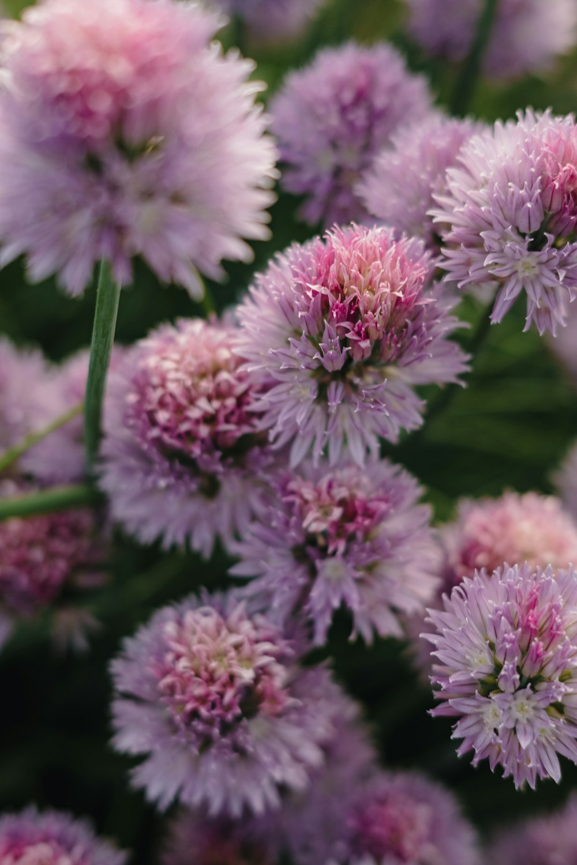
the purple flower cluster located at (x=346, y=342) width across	0.033 m.
